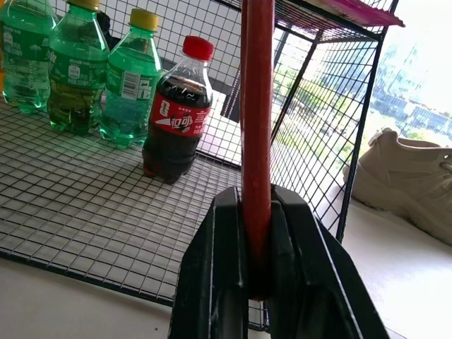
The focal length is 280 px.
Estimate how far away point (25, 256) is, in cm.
18.3
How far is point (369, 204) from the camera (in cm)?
47.3
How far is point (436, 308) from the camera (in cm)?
28.9
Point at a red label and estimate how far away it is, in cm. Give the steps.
Position in the image: (179, 119)
Edge pixels: (152, 109), (204, 124)
Size in pixels = sqrt((204 - 152)^2 + (124 - 109)^2) = 54 px
True size: about 5.5 cm
Depth = focal length * true size / size in pixels = 280 * 5.5 / 54 = 28.5 cm
